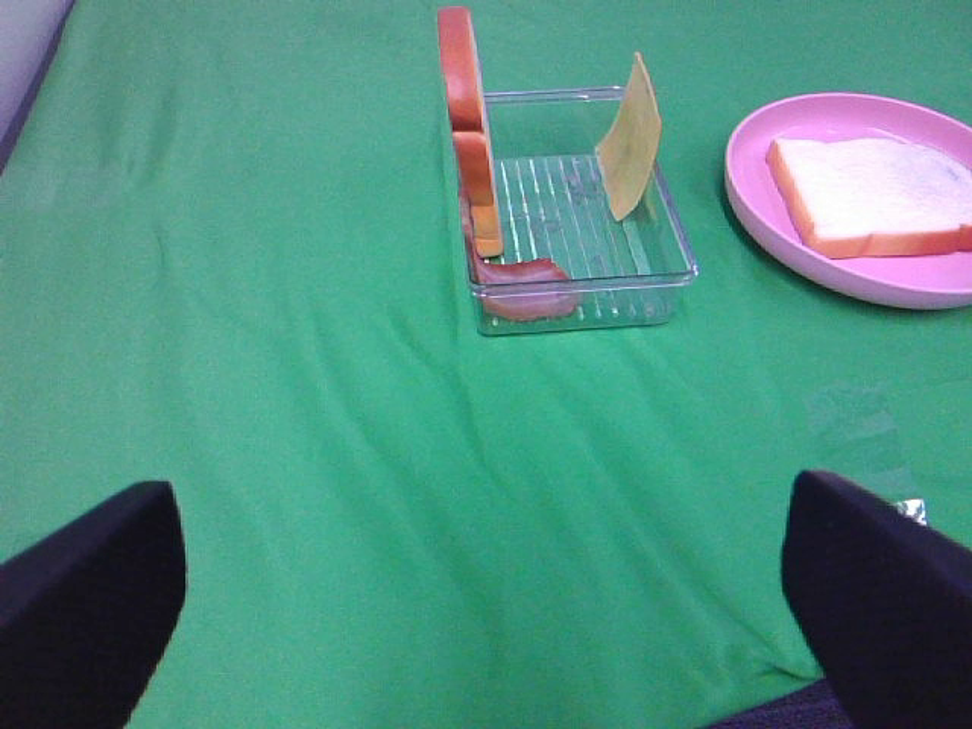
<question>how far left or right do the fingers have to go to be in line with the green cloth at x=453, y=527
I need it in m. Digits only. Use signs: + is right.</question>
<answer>-0.012</answer>
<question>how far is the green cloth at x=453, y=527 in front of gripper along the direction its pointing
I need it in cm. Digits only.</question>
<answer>21.8</answer>
